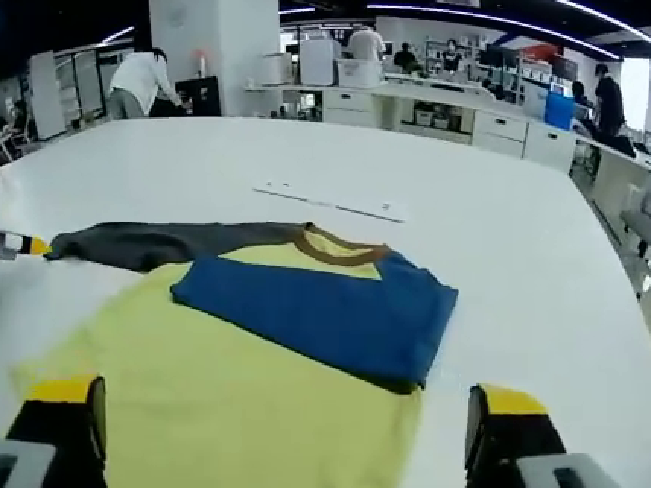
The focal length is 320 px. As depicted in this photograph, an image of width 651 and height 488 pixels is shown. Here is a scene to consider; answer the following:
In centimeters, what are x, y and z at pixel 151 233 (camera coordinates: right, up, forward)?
(-26.6, 1.5, 44.2)

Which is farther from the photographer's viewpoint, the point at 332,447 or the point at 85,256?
the point at 85,256

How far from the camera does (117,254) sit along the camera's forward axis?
0.401 meters

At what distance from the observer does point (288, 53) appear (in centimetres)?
244.2

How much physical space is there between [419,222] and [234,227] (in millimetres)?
293

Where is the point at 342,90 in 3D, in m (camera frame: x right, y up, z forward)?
(0.160, 1.153, 2.230)

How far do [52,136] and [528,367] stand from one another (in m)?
6.493

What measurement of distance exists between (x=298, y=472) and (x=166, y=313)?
21.8cm

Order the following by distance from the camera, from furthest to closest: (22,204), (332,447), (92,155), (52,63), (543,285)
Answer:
(52,63) > (92,155) > (22,204) > (543,285) > (332,447)

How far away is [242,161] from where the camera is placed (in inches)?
28.85

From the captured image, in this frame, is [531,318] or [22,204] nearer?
[531,318]

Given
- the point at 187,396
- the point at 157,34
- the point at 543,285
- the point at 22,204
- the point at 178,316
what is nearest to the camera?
the point at 187,396

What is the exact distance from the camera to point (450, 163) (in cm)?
74.7

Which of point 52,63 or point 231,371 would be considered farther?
point 52,63

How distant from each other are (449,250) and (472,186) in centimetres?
27.0

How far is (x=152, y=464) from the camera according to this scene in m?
0.178

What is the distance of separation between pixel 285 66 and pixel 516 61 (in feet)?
13.378

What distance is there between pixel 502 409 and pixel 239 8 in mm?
3430

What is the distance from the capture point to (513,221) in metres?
0.514

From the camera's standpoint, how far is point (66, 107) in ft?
13.027

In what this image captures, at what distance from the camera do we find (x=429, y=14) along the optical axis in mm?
4765

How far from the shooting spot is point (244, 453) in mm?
200

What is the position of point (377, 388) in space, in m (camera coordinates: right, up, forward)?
(0.048, -0.123, 0.254)
